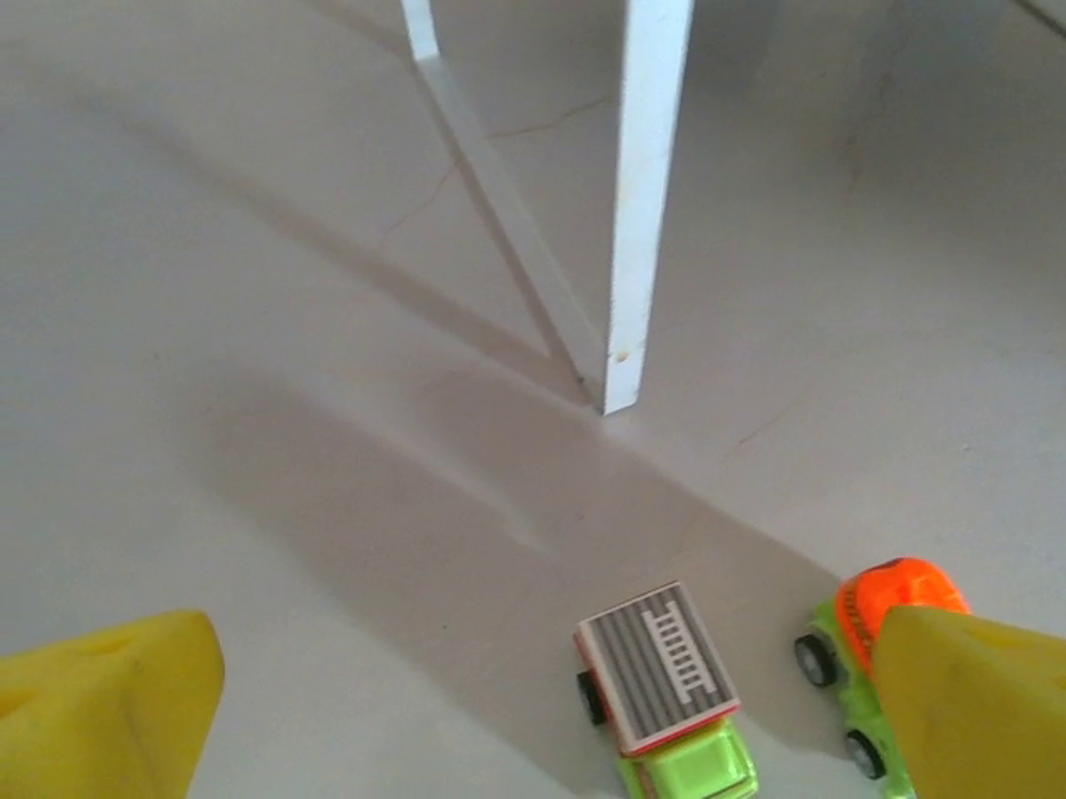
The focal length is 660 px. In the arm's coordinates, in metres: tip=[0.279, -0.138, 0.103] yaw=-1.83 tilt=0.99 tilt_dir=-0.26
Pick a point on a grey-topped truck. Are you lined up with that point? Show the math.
Grey-topped truck: pixel (658, 674)
Where the gripper would land, going straight down: (545, 710)
Gap right in the image ≈ 0.024 m
Gap up in the image ≈ 0.003 m
Image right, in the arm's axes = (cos(yaw), sin(yaw)) = (cos(-1.83), sin(-1.83)) = (-0.256, -0.967)
Image up, in the arm's axes = (-sin(yaw), cos(yaw)) = (0.967, -0.256)
Move = gap right · image right + gap up · image up = 0.024 · (-0.256, -0.967) + 0.003 · (0.967, -0.256) = (-0.003, -0.024) m
Target = tip + move = (0.279, -0.138) + (-0.003, -0.024) = (0.276, -0.162) m
Distance to move = √((-0.003)² + (-0.024)²) = 0.024 m
Lined up (within 0.02 m)? 0.024 ≥ 0.02, so no
